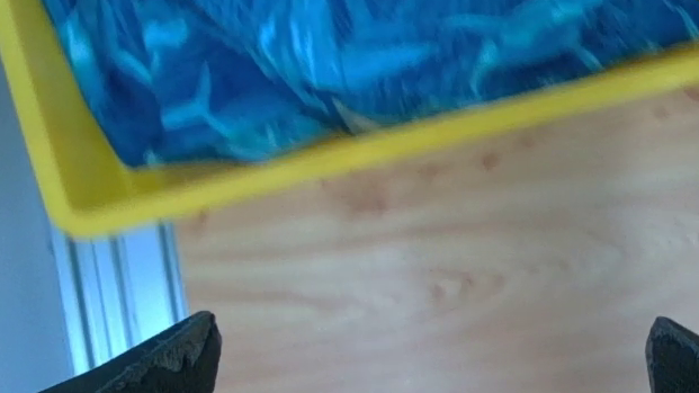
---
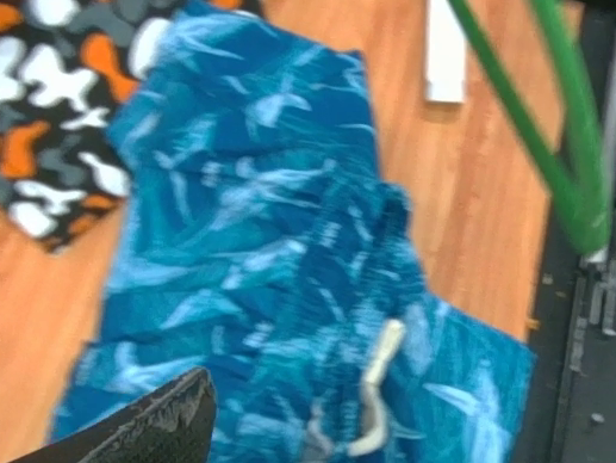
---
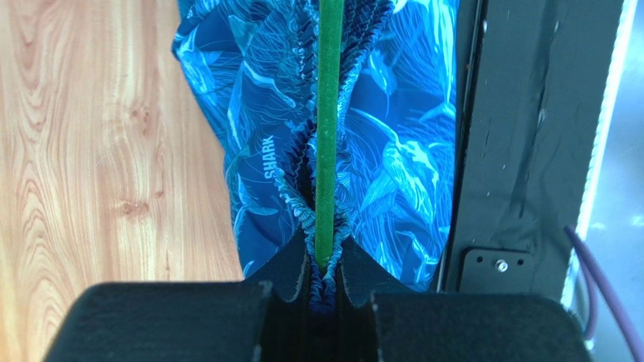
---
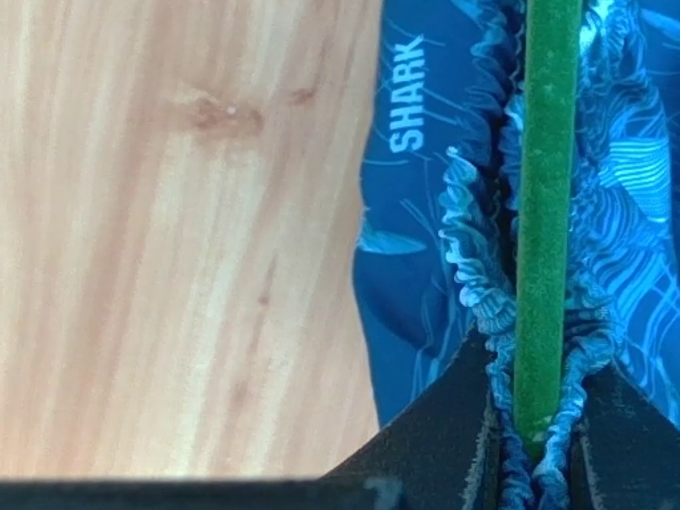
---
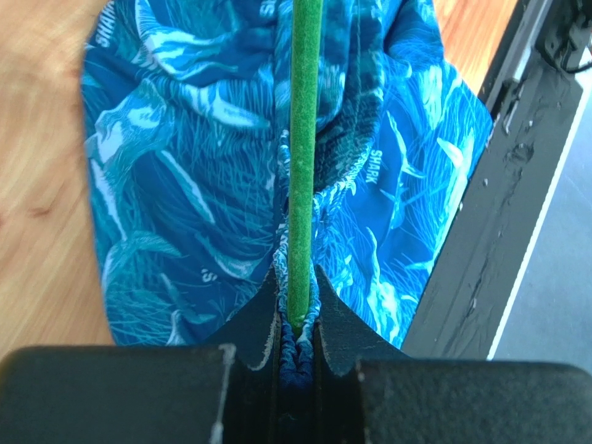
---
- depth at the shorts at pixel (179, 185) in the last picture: 8.8in
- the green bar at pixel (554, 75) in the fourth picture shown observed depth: 3.3in
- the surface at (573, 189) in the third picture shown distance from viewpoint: 12.1in
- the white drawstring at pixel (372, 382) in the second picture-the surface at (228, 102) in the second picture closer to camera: The white drawstring at pixel (372, 382) in the second picture
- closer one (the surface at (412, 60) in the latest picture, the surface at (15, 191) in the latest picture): The surface at (15, 191) in the latest picture
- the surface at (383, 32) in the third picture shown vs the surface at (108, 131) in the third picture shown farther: The surface at (108, 131) in the third picture shown
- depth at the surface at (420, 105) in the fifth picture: 11.7in
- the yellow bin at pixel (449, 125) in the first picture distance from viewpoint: 13.4in
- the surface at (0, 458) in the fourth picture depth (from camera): 14.7in
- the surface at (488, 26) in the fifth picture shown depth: 15.4in
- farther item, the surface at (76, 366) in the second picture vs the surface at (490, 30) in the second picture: The surface at (490, 30) in the second picture
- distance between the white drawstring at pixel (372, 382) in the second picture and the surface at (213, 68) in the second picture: 11.1in
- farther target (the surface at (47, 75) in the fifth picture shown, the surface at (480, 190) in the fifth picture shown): The surface at (480, 190) in the fifth picture shown
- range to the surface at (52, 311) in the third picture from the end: 13.1in
